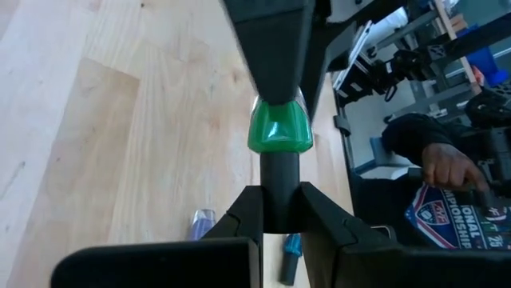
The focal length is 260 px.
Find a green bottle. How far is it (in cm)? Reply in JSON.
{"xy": [279, 127], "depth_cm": 10.0}
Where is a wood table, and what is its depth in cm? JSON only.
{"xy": [120, 137], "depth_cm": 21.6}
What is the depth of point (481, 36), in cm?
60.6
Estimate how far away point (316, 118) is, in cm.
45.8
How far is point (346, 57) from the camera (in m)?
0.205
